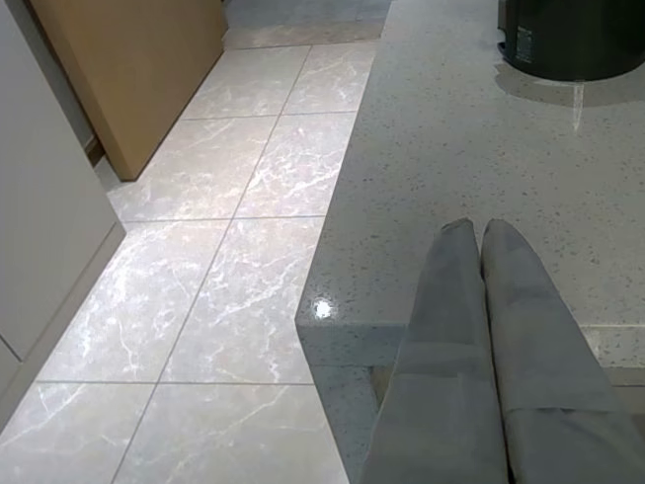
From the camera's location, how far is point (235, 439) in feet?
4.360

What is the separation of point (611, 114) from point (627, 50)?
71mm

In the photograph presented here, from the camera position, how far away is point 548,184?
0.466 metres

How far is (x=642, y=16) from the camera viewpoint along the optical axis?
521 mm

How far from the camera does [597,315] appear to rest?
0.375 m

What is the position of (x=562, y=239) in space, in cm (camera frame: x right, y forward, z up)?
(16.4, 42.4, 0.2)

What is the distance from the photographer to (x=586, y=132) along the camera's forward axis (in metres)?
0.497

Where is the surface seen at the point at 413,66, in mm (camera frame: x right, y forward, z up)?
(88, 620, 168)

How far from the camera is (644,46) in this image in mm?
542

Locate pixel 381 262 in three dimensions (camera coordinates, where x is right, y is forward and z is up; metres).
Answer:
(0.041, 0.442, -0.014)

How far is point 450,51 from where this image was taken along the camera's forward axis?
0.626 metres

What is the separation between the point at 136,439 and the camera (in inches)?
54.39

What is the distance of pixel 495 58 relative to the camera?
0.597 m
